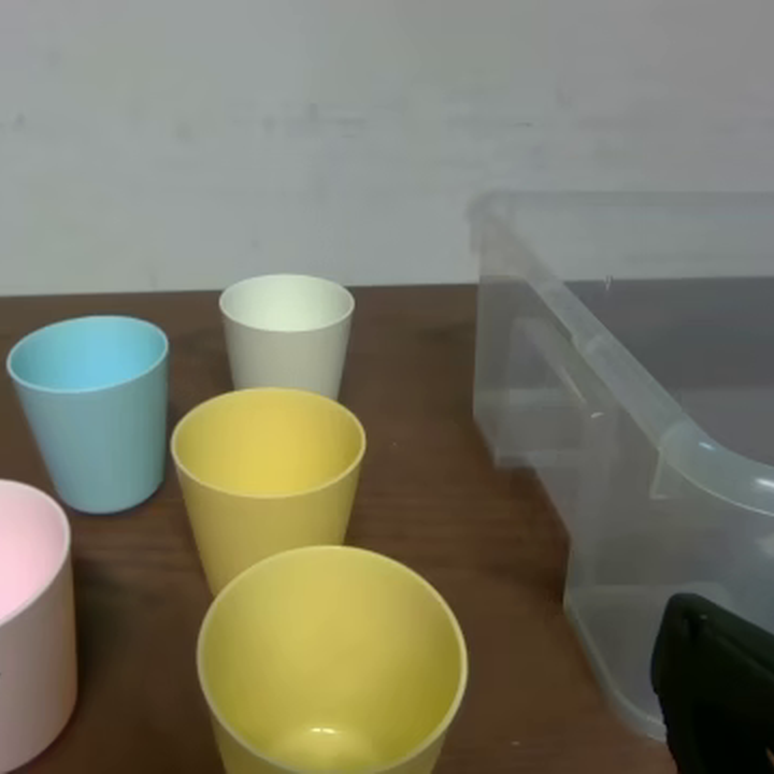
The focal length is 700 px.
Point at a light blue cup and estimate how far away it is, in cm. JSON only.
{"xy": [91, 364], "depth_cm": 36.4}
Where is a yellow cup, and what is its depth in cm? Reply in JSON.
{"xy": [267, 443], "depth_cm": 31.8}
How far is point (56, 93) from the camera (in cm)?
50.9
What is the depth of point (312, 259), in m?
0.595
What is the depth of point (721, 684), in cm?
7.1
